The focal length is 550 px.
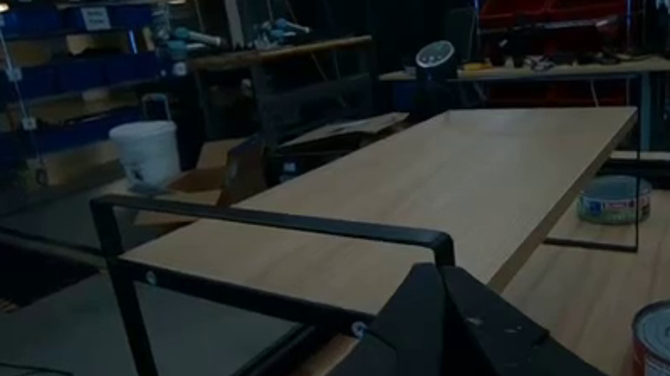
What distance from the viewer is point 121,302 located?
0.302 metres

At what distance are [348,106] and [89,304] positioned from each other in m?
1.977

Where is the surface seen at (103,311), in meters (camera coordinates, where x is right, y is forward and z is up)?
(-0.981, 2.439, -0.530)

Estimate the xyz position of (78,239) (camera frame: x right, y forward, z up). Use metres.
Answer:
(-1.542, 3.483, -0.313)

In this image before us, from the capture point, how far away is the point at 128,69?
4436 millimetres

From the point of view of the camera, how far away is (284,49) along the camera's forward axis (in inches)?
141.02

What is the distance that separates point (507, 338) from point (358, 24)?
4.339 metres

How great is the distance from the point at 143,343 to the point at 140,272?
2.00 inches

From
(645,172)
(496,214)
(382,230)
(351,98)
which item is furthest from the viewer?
(351,98)

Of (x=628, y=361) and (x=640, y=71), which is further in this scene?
(x=640, y=71)

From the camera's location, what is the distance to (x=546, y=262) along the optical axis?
52.2 centimetres

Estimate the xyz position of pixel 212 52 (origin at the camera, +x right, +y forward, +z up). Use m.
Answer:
(-0.808, 3.793, 0.906)

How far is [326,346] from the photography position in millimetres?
450

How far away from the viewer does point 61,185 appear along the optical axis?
425.9 cm

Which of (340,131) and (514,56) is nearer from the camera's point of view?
(340,131)

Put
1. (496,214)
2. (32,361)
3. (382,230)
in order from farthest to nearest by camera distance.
(32,361) → (496,214) → (382,230)

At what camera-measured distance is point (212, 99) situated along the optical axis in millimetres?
3764

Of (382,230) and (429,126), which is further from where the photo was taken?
(429,126)

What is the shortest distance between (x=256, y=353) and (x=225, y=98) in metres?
3.483

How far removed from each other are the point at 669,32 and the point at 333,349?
2.602 meters

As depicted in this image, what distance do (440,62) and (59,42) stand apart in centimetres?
396.1

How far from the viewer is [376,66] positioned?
12.743ft

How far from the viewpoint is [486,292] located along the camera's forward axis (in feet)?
0.290
